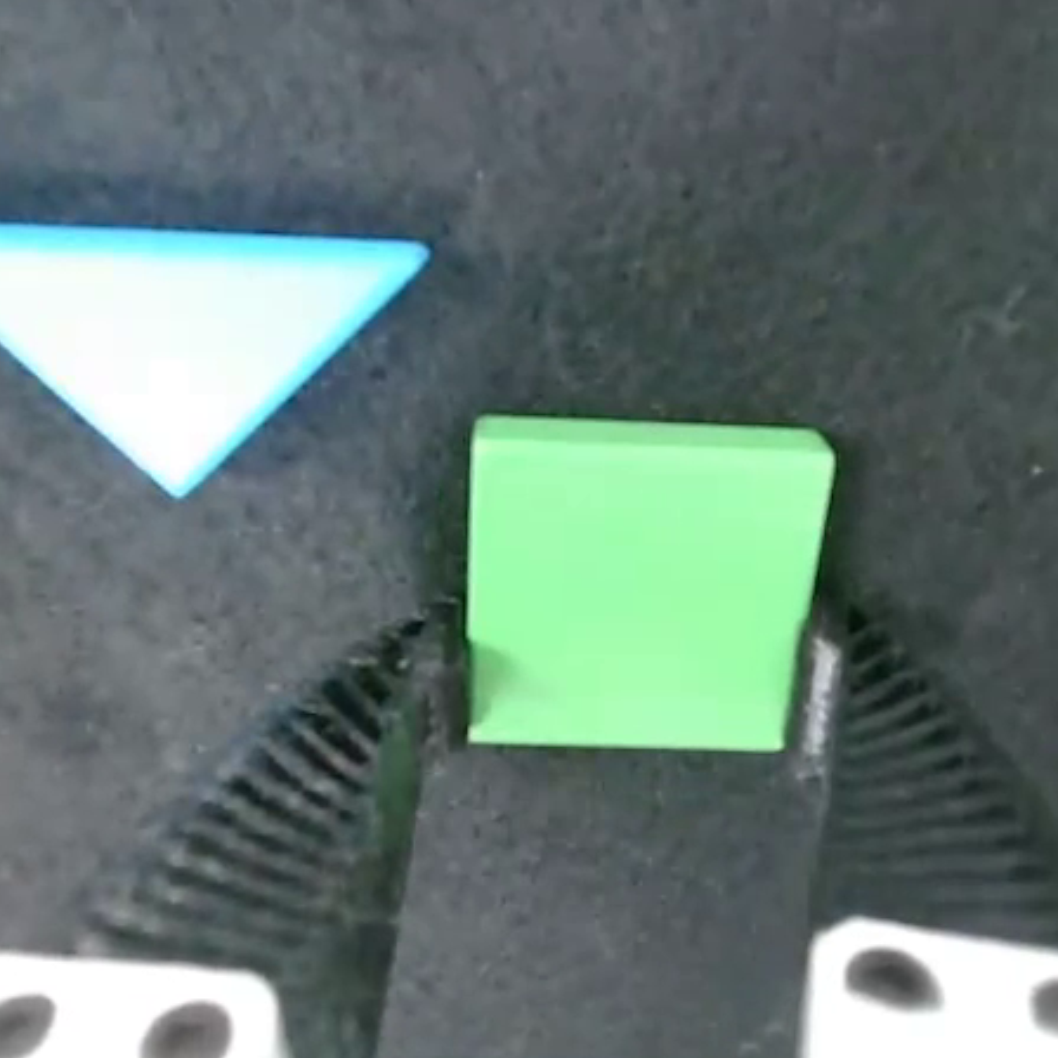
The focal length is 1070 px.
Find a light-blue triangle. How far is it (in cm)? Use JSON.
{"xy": [166, 329], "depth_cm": 9.8}
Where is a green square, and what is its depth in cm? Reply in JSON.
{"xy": [645, 582], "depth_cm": 10.6}
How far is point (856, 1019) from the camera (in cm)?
7.2
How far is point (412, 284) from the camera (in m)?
0.105
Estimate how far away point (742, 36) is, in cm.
9.7
